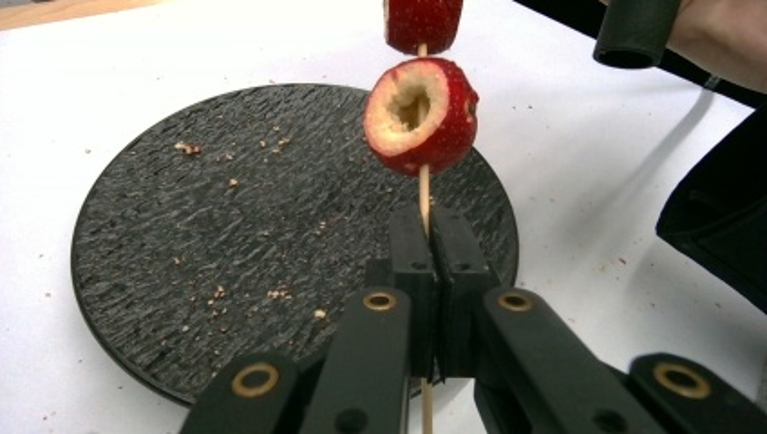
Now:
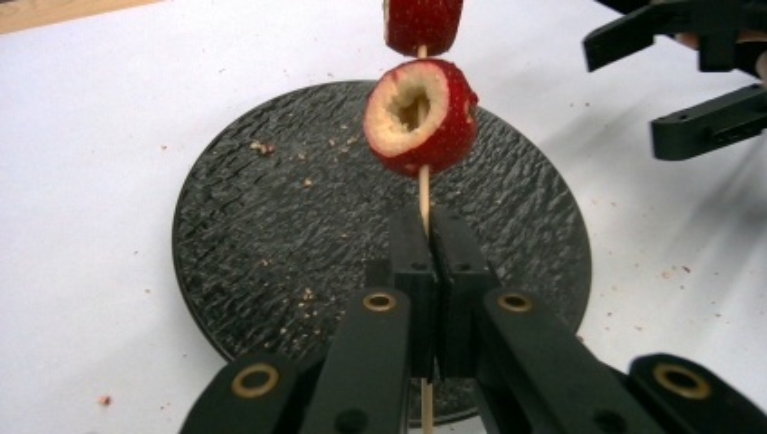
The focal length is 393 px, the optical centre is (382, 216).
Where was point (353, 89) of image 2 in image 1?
[288, 92]
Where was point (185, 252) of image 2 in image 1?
[86, 250]
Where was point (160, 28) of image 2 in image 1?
[99, 38]
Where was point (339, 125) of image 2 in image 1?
[271, 127]
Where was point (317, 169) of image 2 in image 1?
[245, 169]
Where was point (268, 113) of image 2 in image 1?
[196, 114]
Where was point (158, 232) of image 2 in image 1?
[69, 235]
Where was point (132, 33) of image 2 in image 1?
[69, 43]
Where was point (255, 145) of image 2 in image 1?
[180, 146]
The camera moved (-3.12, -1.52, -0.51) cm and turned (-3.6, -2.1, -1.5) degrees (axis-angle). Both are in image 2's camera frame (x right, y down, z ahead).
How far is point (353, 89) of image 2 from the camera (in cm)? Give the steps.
Match in image 1: (288, 92)
Lens distortion: small
With the camera's turn undone = (288, 92) rotated by (3.6, 2.1, 1.5) degrees = (305, 63)
Parallax in x = 305 - 353 = -48 px
Pixels from centre = 305 - 382 = -77 px
Depth = (focal length · move right - pixels from centre · move ahead) / parallax = (393 · (-3.12) - (-77) · (-0.51)) / (-48) = (-1226.16 - 39.27) / (-48) = -1265.43 / (-48) = 26.4 cm
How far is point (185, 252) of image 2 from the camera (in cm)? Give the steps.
Match in image 1: (86, 250)
Lens distortion: small
With the camera's turn undone = (86, 250) rotated by (3.6, 2.1, 1.5) degrees = (108, 217)
Parallax in x = 108 - 185 = -77 px
Pixels from centre = 108 - 382 = -274 px
Depth = (focal length · move right - pixels from centre · move ahead) / parallax = (393 · (-3.12) - (-274) · (-0.51)) / (-77) = (-1226.16 - 139.74) / (-77) = -1365.9 / (-77) = 17.7 cm
